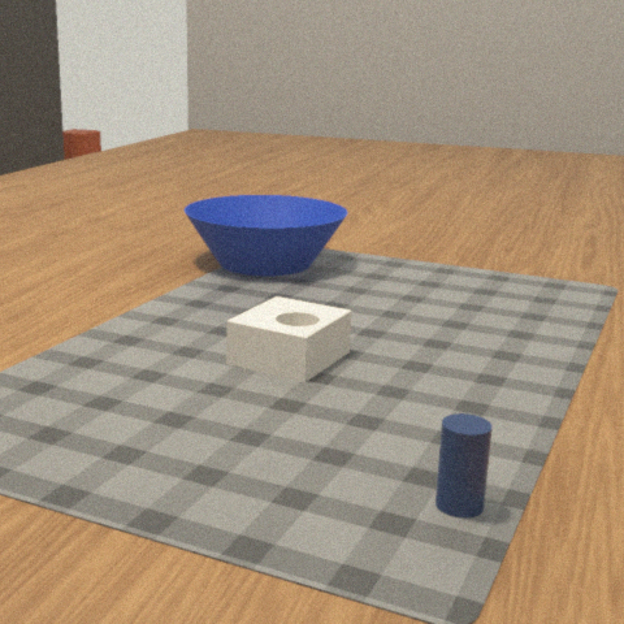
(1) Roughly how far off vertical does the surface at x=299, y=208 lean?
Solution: Approximately 32°.
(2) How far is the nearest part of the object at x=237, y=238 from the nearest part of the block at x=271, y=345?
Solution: Approximately 5.3 inches.
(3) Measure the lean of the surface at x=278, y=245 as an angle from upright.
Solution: Approximately 32°.
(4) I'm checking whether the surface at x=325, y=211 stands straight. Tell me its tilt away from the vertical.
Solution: Approximately 31°.
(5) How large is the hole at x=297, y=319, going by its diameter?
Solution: Approximately 1.2 inches.
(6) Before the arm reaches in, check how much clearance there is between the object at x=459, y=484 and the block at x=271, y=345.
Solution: Approximately 6.3 inches.
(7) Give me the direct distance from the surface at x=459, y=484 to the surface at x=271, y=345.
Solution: Approximately 7.9 inches.
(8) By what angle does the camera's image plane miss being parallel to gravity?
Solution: Approximately 18°.
